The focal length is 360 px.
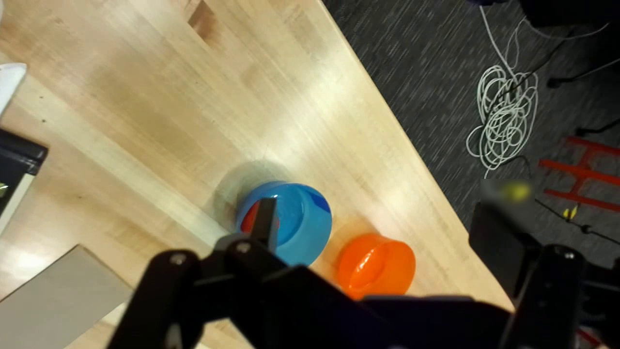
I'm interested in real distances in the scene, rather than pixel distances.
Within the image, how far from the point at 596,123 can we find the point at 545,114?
2.379ft

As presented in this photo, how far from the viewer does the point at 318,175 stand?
464 millimetres

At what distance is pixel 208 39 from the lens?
14.03 inches

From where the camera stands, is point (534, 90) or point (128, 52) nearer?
point (128, 52)

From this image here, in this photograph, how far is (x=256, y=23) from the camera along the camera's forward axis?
37.4 cm

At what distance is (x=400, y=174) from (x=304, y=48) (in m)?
0.24

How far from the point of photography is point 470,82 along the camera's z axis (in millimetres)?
2059

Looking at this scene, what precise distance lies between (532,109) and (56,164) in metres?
2.73

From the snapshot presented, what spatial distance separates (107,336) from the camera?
0.40 meters

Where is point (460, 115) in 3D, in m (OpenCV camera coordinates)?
(0.887, -0.353, 2.100)

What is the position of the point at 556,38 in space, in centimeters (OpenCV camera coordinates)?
(158.7, -88.3, 229.6)

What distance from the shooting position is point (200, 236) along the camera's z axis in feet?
1.35

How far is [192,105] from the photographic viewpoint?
36.8 cm

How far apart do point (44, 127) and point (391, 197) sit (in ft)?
1.40

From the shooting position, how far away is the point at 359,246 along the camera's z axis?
0.51 meters

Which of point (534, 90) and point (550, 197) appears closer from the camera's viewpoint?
point (534, 90)

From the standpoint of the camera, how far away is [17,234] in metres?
0.34

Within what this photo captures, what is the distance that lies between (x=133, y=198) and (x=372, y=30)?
155.0 cm

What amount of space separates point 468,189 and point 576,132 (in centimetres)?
115.2

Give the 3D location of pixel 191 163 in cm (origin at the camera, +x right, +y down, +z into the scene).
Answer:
(-12.9, -1.3, 38.4)

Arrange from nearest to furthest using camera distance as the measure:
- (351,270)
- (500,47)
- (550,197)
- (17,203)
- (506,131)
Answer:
1. (17,203)
2. (351,270)
3. (500,47)
4. (506,131)
5. (550,197)

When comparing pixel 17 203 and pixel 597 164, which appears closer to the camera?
pixel 17 203

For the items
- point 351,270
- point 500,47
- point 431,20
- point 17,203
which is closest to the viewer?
point 17,203
